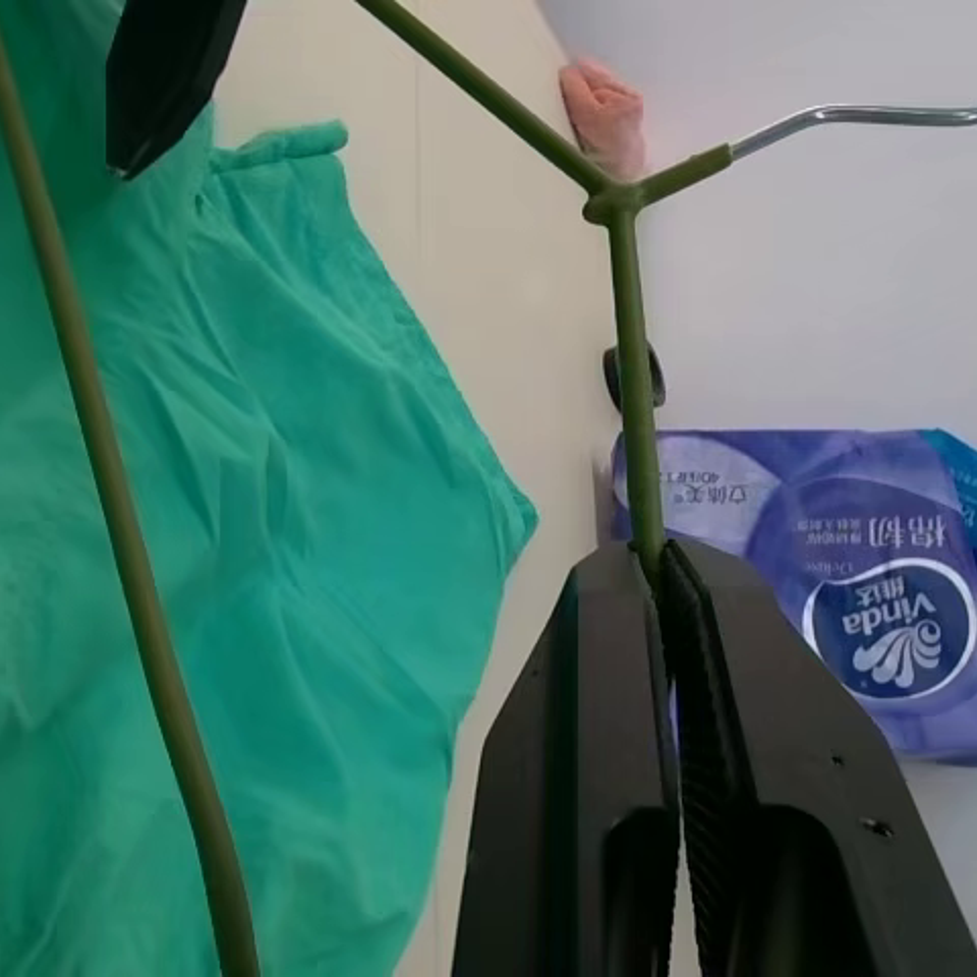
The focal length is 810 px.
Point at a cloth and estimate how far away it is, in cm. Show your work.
Location: (603, 106)
Edges: (577, 131), (641, 106)
Size in pixels = √((641 - 577)² + (131 - 106)²) = 69 px
Actual size ≈ 6.5 cm
Depth = focal length × actual size / size in pixels = 810 × 6.5 / 69 = 76.3 cm
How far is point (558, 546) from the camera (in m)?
0.519
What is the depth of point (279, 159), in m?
0.317
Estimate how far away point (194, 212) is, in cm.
26.3
